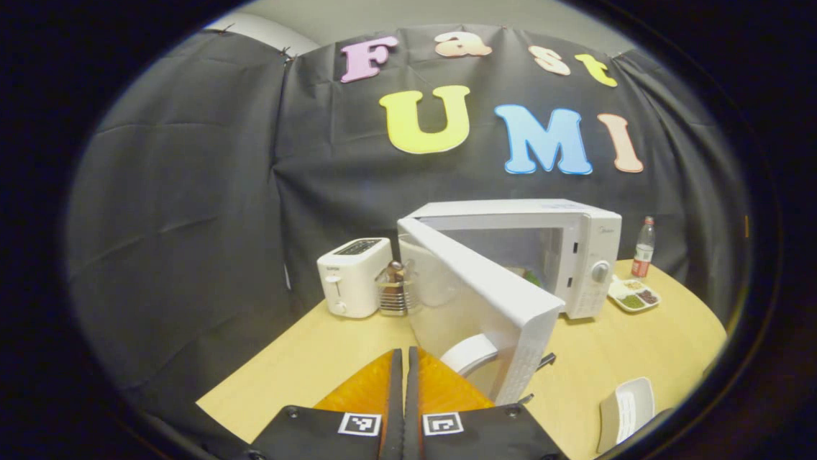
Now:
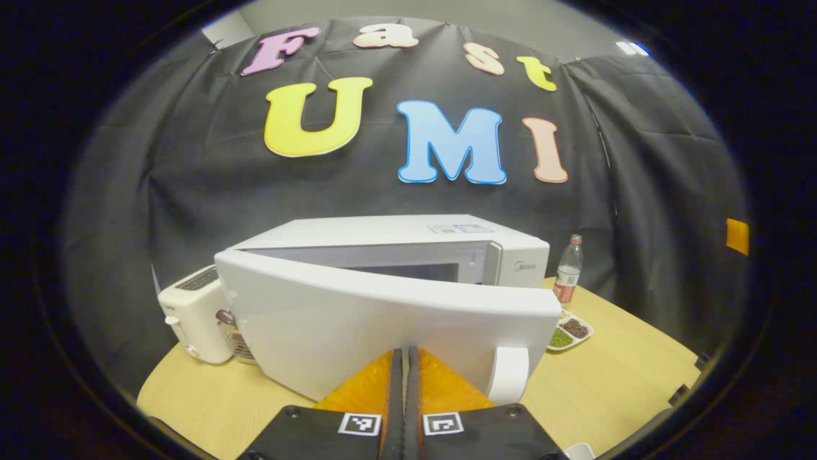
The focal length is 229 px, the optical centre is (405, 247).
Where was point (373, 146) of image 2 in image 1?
[481, 144]
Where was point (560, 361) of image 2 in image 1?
[634, 320]
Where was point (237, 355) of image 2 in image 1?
[382, 310]
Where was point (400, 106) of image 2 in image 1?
[497, 109]
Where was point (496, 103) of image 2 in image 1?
[573, 102]
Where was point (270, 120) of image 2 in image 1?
[391, 123]
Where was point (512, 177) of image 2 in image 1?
[597, 168]
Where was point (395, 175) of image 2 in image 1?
[502, 167]
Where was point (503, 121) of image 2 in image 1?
[582, 118]
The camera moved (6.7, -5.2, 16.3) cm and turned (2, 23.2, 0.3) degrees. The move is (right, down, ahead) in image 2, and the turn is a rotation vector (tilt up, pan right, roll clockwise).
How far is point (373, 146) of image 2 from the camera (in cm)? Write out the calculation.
Same point in image 1: (481, 144)
Lens distortion: too large to triangulate
Depth: about 61.2 cm
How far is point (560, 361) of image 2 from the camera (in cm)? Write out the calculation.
Same point in image 1: (634, 320)
Lens distortion: too large to triangulate
Depth: about 32.7 cm
